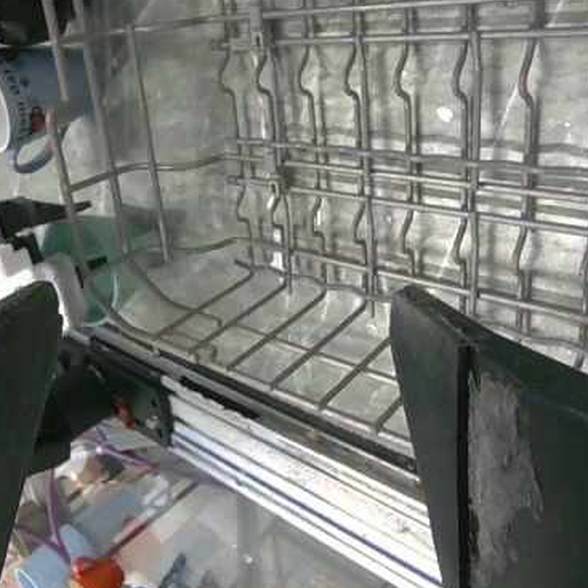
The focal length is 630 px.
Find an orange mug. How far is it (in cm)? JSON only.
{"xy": [96, 583], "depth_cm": 79.3}
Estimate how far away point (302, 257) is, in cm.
39.7
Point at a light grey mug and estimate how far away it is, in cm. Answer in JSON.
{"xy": [7, 88], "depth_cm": 40.7}
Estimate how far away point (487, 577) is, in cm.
8.9
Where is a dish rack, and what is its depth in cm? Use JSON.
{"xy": [467, 80], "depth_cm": 28.9}
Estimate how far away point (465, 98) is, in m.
0.292
